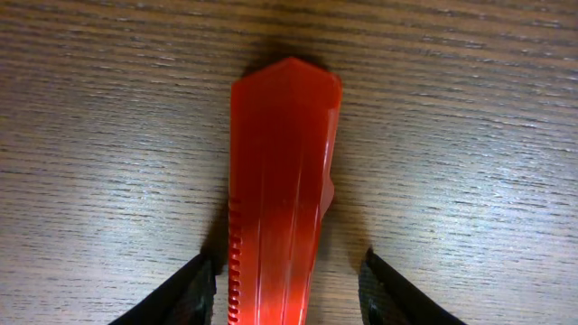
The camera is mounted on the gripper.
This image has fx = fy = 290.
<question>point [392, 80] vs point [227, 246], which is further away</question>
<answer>Point [227, 246] is deeper.</answer>
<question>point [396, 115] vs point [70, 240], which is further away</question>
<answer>Point [70, 240] is deeper.</answer>
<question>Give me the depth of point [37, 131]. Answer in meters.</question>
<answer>Somewhere near 0.075m.</answer>
